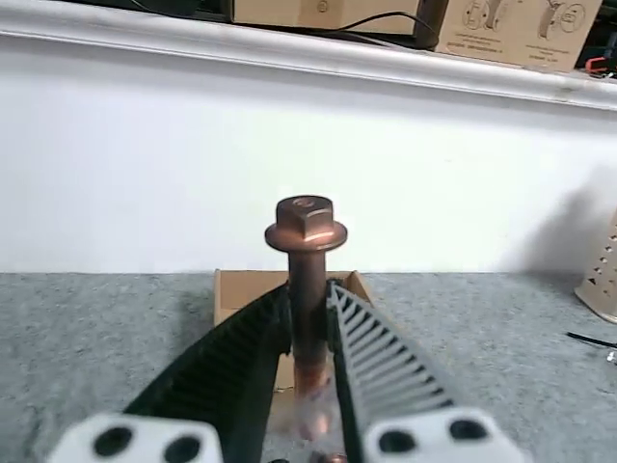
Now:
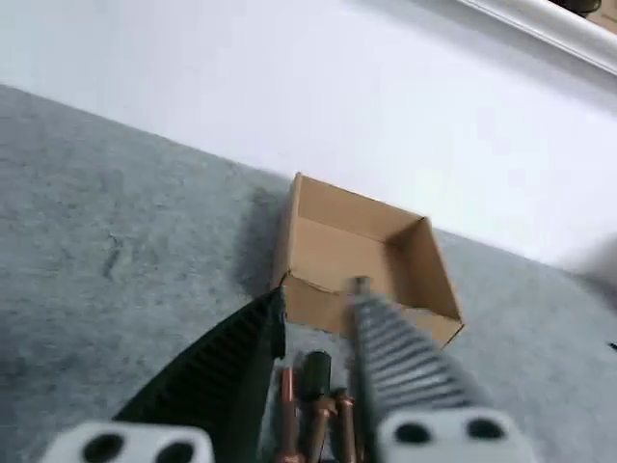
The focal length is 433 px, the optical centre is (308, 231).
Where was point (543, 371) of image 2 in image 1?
[509, 389]
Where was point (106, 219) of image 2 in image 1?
[24, 386]
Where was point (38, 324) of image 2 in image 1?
out of view
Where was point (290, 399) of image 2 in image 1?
out of view
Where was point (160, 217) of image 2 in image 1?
[82, 363]
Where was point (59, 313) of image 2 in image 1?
out of view
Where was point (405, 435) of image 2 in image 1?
on the gripper
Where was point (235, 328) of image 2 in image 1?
on the gripper
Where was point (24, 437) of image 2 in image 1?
out of view
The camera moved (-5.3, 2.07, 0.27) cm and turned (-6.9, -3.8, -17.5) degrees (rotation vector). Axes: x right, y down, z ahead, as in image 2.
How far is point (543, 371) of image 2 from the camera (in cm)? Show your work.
Same point in image 1: (509, 389)
Lens distortion: small
Without the rotation = (509, 389) rotated by (6.9, 3.8, 17.5) degrees = (486, 392)
Parallax in x = 486 − 543 = -57 px
Pixels from centre = 486 − 308 = 178 px
Depth = (focal length × move right − pixels from centre × move ahead) / parallax = (433 × (-5.3) − 178 × 0.27) / (-57) = (-2294.9 − 48.06) / (-57) = -2342.96 / (-57) = 41.1 cm
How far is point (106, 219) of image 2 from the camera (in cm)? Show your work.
Same point in image 1: (24, 386)
Lens distortion: small
Without the rotation = (24, 386) rotated by (6.9, 3.8, 17.5) degrees = (46, 244)
Parallax in x = 46 − 106 = -60 px
Pixels from centre = 46 − 308 = -262 px
Depth = (focal length × move right − pixels from centre × move ahead) / parallax = (433 × (-5.3) − (-262) × 0.27) / (-60) = (-2294.9 − (-70.74)) / (-60) = -2224.16 / (-60) = 37.1 cm
